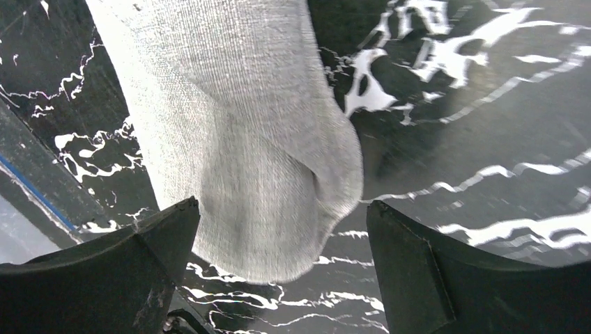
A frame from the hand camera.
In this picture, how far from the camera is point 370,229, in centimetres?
~14.2 centimetres.
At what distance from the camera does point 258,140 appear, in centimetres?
~12.1 centimetres.
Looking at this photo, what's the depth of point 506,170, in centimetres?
~13.7 centimetres.
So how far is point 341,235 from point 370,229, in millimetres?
~52 millimetres.
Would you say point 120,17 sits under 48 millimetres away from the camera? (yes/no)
No.
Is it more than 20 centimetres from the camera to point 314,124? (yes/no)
No.
